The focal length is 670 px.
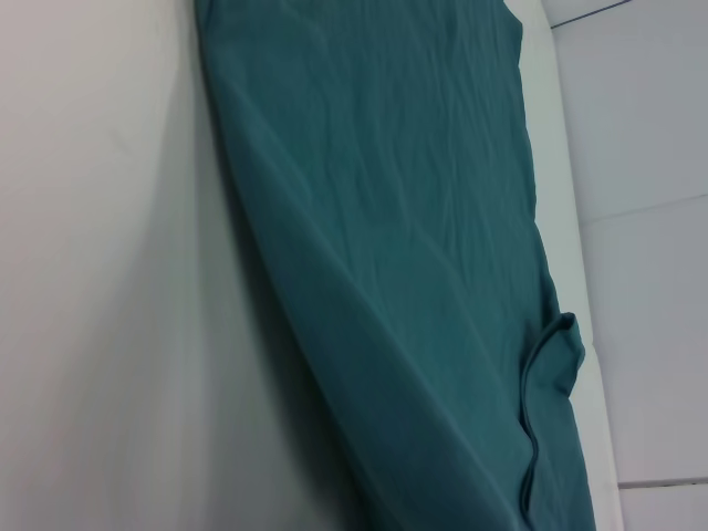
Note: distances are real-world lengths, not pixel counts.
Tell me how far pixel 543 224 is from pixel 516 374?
0.29 m

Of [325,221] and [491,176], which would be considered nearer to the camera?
[325,221]

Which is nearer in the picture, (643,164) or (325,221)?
(325,221)

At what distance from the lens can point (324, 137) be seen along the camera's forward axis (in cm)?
29.1

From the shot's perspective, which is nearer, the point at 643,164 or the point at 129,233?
the point at 129,233

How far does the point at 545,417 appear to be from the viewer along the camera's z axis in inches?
20.88

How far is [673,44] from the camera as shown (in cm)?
102.9

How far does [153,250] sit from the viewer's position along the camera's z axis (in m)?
0.19

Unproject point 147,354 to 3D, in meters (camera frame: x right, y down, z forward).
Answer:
(-0.052, 0.022, 0.178)

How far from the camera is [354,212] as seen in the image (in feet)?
0.99

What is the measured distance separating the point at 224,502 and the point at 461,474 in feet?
0.33

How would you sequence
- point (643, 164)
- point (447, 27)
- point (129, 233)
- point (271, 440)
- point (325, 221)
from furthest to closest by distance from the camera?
point (643, 164)
point (447, 27)
point (325, 221)
point (271, 440)
point (129, 233)

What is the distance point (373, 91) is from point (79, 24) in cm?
19.7

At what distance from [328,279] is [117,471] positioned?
10.5 cm

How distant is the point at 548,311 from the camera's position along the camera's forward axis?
2.082ft

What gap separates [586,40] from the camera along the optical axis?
1.11 m

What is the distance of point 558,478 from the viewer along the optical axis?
0.50 m

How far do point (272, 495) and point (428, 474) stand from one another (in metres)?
0.07

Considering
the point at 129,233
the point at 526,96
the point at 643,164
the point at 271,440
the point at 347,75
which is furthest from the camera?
the point at 643,164

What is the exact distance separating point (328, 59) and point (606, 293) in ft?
2.42

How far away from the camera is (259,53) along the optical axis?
0.830 ft

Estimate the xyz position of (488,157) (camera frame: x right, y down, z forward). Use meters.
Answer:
(0.118, -0.093, 0.560)

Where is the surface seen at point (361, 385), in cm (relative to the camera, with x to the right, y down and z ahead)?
(0.5, 4.3, 24.9)
